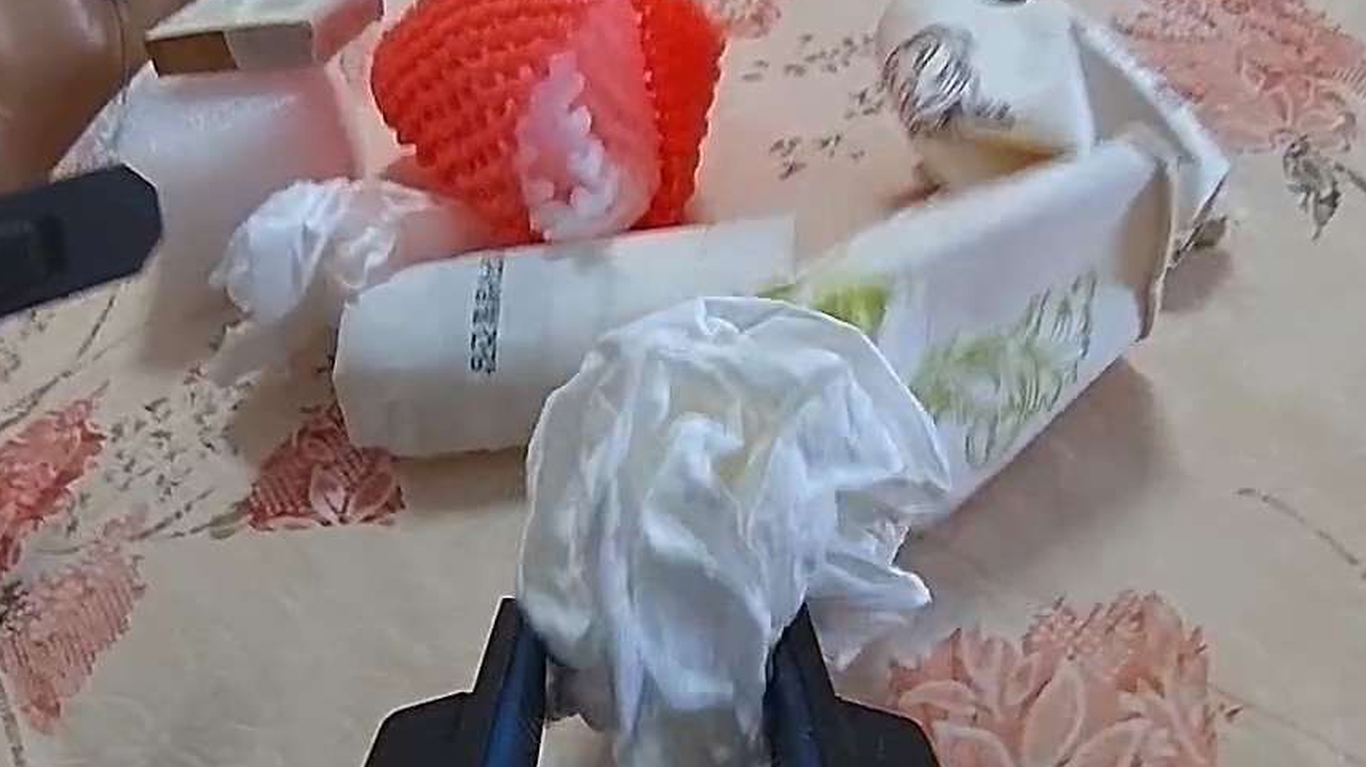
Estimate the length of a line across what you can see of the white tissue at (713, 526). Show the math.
Real size ~ 5.6 cm
Edge pixels: (571, 687), (874, 346)
Size in the image = sqrt((874 - 571)**2 + (687 - 346)**2) = 456 px
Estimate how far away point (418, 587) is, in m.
0.185
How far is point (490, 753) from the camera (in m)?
0.087
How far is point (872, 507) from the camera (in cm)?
11.8
